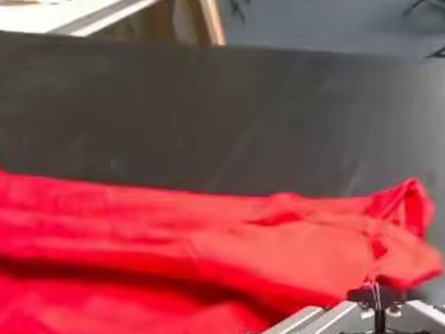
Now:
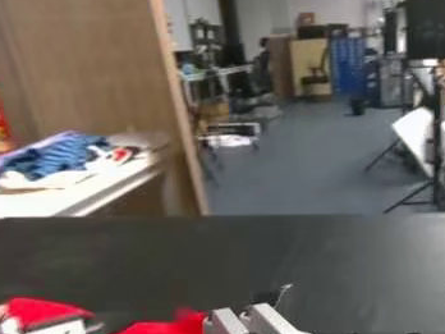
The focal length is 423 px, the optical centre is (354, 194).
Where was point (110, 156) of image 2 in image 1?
out of view
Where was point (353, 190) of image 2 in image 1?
[388, 35]
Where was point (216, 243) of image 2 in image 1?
[207, 75]
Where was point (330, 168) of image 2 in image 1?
[366, 8]
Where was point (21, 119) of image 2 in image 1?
out of view
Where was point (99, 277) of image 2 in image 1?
[80, 101]
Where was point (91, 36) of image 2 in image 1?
out of view
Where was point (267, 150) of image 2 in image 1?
out of view
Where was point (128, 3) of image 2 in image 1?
out of view
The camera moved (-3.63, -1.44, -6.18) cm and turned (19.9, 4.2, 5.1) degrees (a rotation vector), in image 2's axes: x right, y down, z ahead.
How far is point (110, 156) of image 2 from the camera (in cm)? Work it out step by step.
Same point in image 1: out of view, so can't triangulate
Depth by eye: about 108.8 cm
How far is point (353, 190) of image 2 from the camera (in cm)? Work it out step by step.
Same point in image 1: (388, 35)
Lens distortion: small
With the camera's turn undone = (388, 35) rotated by (-19.9, -4.2, -5.1) degrees = (348, 188)
Shift in x = 348 - 353 = -5 px, too small to triangulate
Depth by eye: about 313.0 cm
